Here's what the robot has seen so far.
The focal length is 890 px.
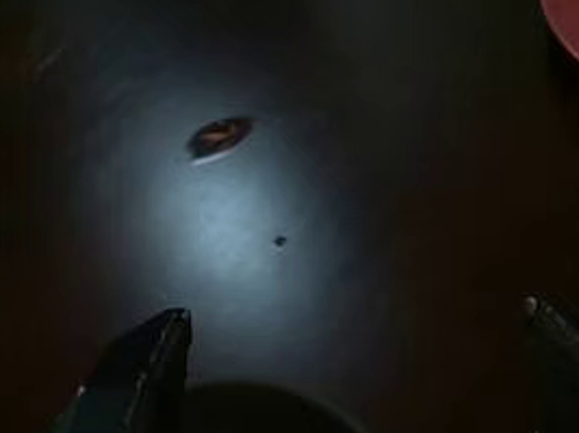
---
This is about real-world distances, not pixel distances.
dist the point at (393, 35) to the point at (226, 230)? Approx. 12.2 cm.
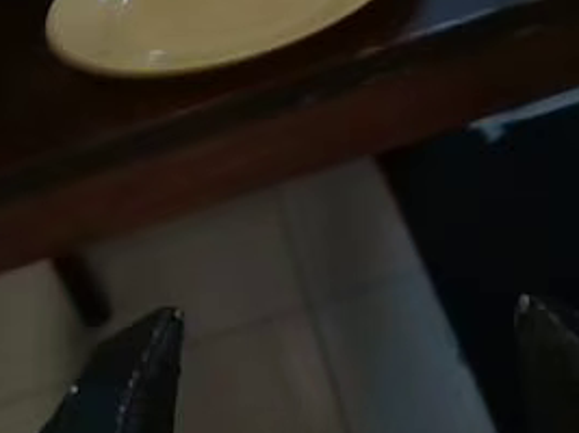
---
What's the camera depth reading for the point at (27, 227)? Approx. 44.6 cm.
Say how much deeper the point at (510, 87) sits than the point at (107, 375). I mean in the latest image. Approx. 35.7 cm.
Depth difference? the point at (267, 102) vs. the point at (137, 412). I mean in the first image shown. Approx. 31.5 cm.
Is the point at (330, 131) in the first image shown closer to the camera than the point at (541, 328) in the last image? No.
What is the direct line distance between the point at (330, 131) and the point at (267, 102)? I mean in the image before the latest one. Approx. 4.2 cm.
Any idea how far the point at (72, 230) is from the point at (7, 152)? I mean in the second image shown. Approx. 5.2 cm.
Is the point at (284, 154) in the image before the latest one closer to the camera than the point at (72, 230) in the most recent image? Yes.
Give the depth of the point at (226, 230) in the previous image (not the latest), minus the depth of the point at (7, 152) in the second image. -7.9 cm.
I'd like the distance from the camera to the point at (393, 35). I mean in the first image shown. Approx. 39.7 cm.
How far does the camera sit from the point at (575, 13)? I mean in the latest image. Approx. 42.1 cm.
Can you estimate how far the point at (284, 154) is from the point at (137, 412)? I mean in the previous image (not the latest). Approx. 29.0 cm.
